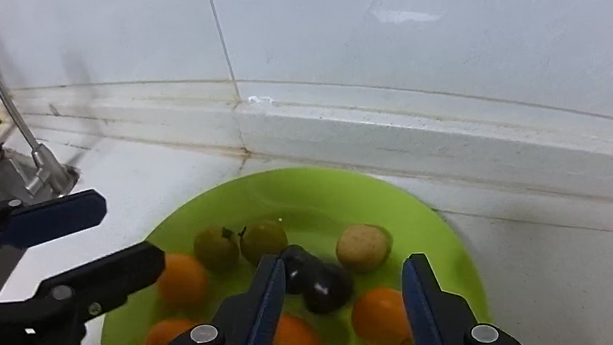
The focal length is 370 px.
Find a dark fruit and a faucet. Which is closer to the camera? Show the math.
Dark fruit: at (329, 286), depth ~ 18.1 cm
Faucet: at (51, 173), depth ~ 29.5 cm
Compare the depths: 18.1 < 29.5
Answer: dark fruit
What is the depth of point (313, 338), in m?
0.154
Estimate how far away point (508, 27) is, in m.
0.183
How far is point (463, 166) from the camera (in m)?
0.244
